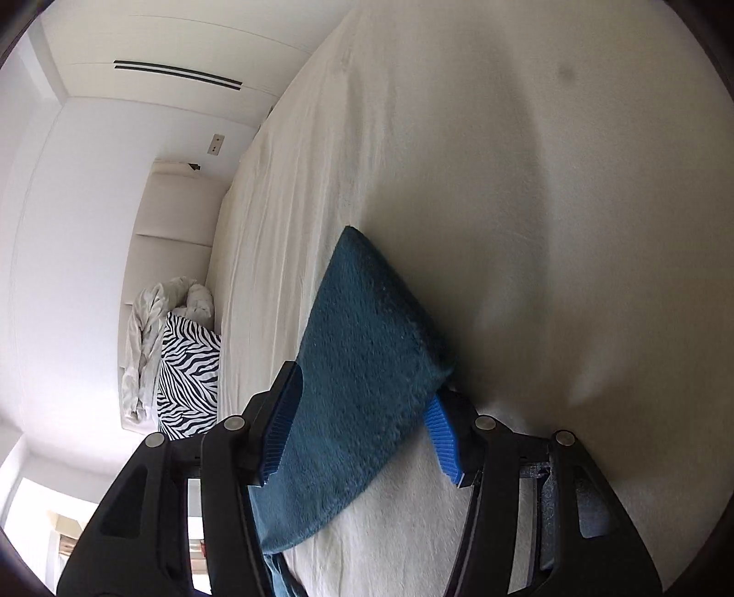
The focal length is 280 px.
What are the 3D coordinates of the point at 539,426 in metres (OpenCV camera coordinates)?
(0.061, 0.043, 0.075)

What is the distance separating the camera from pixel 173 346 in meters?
0.771

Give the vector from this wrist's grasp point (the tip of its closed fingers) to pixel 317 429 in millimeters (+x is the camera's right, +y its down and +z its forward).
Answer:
(-28, 48, 40)

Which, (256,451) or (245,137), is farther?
(245,137)

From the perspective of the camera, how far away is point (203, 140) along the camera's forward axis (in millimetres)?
1646

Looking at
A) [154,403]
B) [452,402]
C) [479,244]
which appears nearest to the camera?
[452,402]

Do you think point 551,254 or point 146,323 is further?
point 146,323

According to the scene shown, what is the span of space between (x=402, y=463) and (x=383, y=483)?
0.81 inches

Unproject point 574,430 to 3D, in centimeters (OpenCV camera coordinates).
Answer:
(6.9, 4.2, 6.4)

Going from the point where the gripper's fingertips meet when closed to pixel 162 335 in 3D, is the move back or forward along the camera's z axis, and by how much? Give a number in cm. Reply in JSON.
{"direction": "forward", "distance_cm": 70.9}

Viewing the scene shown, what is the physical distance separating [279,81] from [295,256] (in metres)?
1.685

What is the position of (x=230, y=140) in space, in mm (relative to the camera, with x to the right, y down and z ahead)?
(-969, -1194, 1761)

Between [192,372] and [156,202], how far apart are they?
4.546ft

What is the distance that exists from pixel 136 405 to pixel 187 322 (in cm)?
48.8

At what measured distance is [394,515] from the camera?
11.7 cm

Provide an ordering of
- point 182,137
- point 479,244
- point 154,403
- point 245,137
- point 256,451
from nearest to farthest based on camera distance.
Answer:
point 256,451 → point 479,244 → point 154,403 → point 182,137 → point 245,137

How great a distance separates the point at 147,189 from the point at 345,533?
2.119 metres

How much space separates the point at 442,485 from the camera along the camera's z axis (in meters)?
0.100

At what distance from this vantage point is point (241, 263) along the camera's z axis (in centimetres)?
54.8

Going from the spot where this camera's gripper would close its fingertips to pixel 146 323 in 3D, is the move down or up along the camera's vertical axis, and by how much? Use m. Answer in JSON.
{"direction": "down", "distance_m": 0.058}

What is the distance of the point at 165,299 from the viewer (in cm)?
84.8

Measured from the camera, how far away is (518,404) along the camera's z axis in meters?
0.085

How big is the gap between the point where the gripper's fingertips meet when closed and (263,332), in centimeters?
23.3

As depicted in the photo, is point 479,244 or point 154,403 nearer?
point 479,244

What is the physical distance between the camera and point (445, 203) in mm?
128

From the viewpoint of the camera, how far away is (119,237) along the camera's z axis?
1.391 metres

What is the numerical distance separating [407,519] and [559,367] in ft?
0.338
